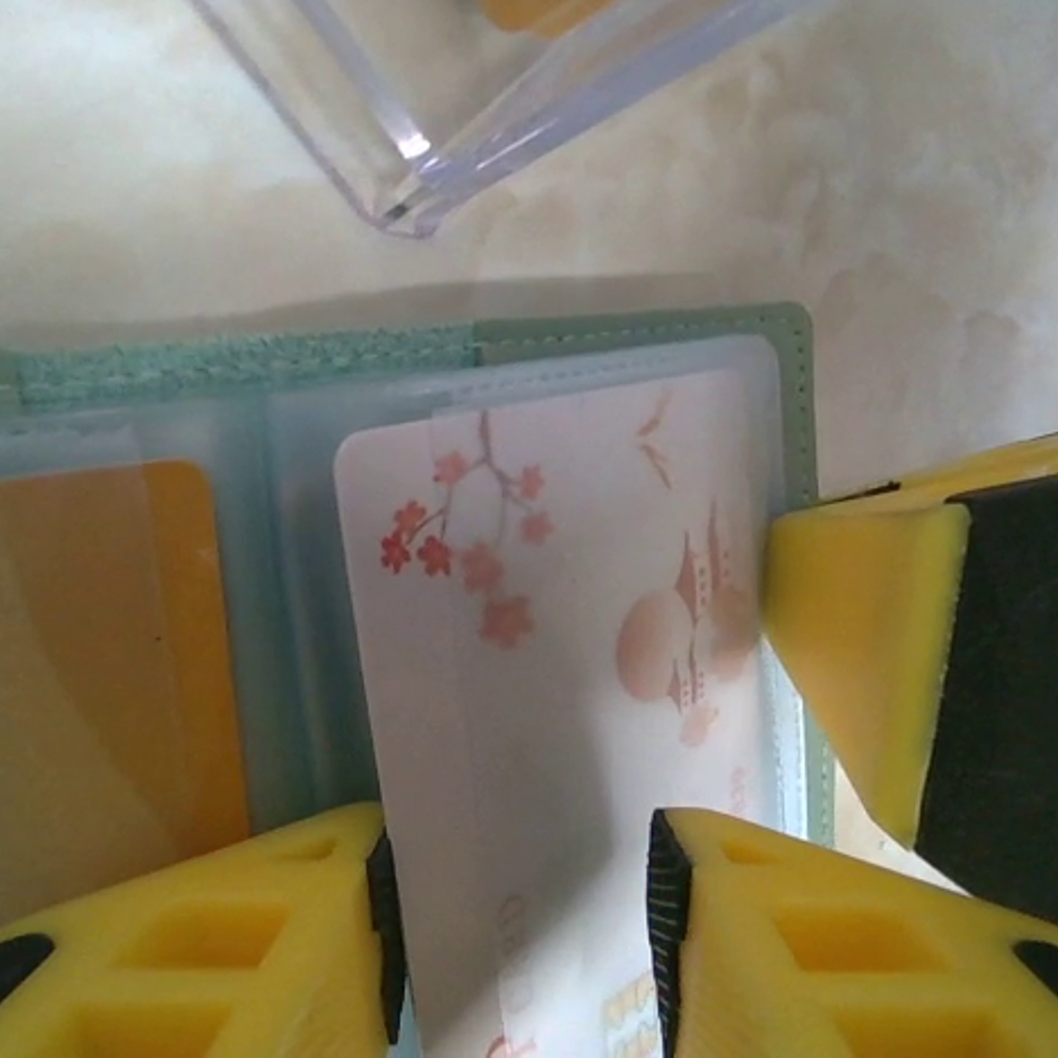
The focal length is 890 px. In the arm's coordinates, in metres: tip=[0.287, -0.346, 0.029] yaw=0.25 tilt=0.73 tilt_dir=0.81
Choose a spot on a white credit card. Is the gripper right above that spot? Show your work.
White credit card: at (543, 629)
Spot straight below the gripper: (532, 847)
Error right in the image ≈ 0.001 m
Error up in the image ≈ 0.024 m
Image right, in the arm's axes = (cos(yaw), sin(yaw)) = (cos(0.25), sin(0.25)) = (0.969, 0.247)
Image up, in the arm's axes = (-sin(yaw), cos(yaw)) = (-0.247, 0.969)
Move = error right × image right + error up × image up = 0.001 × (0.969, 0.247) + 0.024 × (-0.247, 0.969) = (-0.005, 0.024) m
New position = tip + move = (0.287, -0.346) + (-0.005, 0.024) = (0.282, -0.322) m
Length of the move = √((-0.005)² + 0.024²) = 0.025 m
Lined up (within 0.02 m)? 0.025 ≥ 0.02, so no
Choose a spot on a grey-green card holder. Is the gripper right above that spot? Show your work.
Grey-green card holder: at (634, 335)
Spot straight below the gripper: (532, 847)
Error right in the image ≈ 0.024 m
Error up in the image ≈ 0.056 m
Image right, in the arm's axes = (cos(yaw), sin(yaw)) = (cos(0.25), sin(0.25)) = (0.969, 0.247)
Image up, in the arm's axes = (-sin(yaw), cos(yaw)) = (-0.247, 0.969)
Move = error right × image right + error up × image up = 0.024 × (0.969, 0.247) + 0.056 × (-0.247, 0.969) = (0.009, 0.060) m
New position = tip + move = (0.287, -0.346) + (0.009, 0.060) = (0.296, -0.286) m
Length of the move = √(0.009² + 0.060²) = 0.061 m
Lined up (within 0.02 m)? 0.061 ≥ 0.02, so no
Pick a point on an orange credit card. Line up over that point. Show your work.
Orange credit card: at (21, 652)
Spot straight below the gripper: (532, 847)
Error right in the image ≈ -0.046 m
Error up in the image ≈ 0.026 m
Image right, in the arm's axes = (cos(yaw), sin(yaw)) = (cos(0.25), sin(0.25)) = (0.969, 0.247)
Image up, in the arm's axes = (-sin(yaw), cos(yaw)) = (-0.247, 0.969)
Move = error right × image right + error up × image up = -0.046 × (0.969, 0.247) + 0.026 × (-0.247, 0.969) = (-0.051, 0.014) m
New position = tip + move = (0.287, -0.346) + (-0.051, 0.014) = (0.236, -0.332) m
Length of the move = √((-0.051)² + 0.014²) = 0.053 m
Lined up already (within 0.02 m)? 0.053 ≥ 0.02, so no
